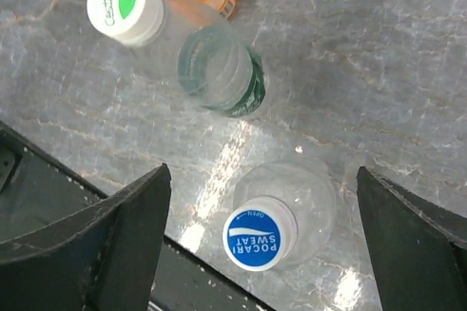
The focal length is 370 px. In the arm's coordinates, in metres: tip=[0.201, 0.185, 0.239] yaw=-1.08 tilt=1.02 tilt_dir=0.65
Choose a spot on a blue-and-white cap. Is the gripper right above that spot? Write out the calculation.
Blue-and-white cap: at (261, 229)
Spot straight below the gripper: (322, 173)
Offset right in the image ≈ -0.006 m
Offset up in the image ≈ -0.024 m
Image right, in the arm's axes = (cos(yaw), sin(yaw)) = (cos(-1.08), sin(-1.08)) = (0.471, -0.882)
Image up, in the arm's axes = (-sin(yaw), cos(yaw)) = (0.882, 0.471)
Move = offset right × image right + offset up × image up = -0.006 × (0.471, -0.882) + (-0.024) × (0.882, 0.471) = (-0.024, -0.006) m
Target = tip + move = (0.201, 0.185) + (-0.024, -0.006) = (0.177, 0.179) m
Distance to move = √((-0.024)² + (-0.006)²) = 0.025 m
Lined up (within 0.02 m)? 0.025 ≥ 0.02, so no
